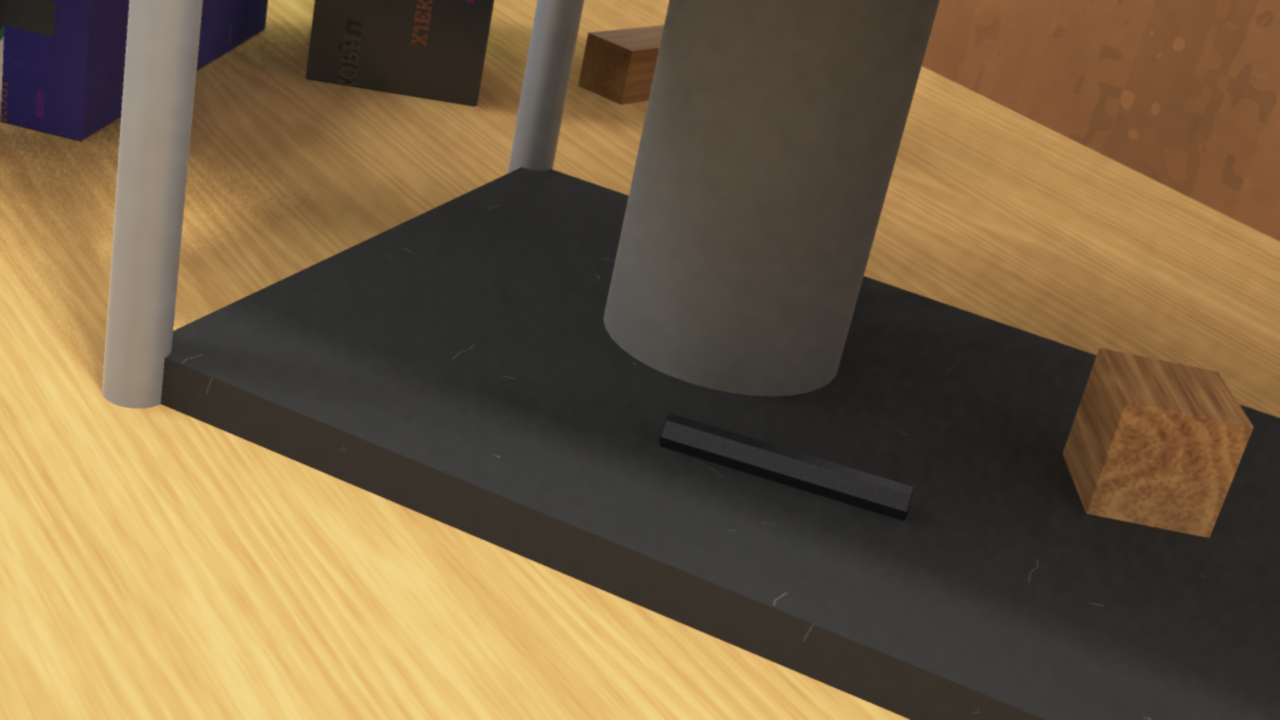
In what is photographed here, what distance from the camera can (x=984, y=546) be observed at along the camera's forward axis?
412 mm

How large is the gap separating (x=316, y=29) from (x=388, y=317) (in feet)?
0.819

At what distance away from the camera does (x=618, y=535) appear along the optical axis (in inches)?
15.06

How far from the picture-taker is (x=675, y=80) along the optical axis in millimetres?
443

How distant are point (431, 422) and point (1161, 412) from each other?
184mm

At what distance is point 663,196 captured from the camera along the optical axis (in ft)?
1.484

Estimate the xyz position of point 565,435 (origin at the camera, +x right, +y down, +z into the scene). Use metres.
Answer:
(-0.019, 0.019, 0.421)

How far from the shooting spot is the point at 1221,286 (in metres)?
0.675

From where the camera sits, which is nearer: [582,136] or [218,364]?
[218,364]

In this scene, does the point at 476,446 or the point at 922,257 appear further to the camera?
the point at 922,257

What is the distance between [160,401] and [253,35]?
33.6 cm

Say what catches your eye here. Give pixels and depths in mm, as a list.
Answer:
- cube [1155,443]: 430 mm

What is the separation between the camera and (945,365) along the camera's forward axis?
51.0 cm

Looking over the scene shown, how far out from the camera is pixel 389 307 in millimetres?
469

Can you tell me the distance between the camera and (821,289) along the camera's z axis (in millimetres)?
456

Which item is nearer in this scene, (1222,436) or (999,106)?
(1222,436)

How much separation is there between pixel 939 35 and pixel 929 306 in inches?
19.98

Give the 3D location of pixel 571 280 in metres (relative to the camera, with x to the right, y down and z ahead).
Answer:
(-0.021, -0.024, 0.512)
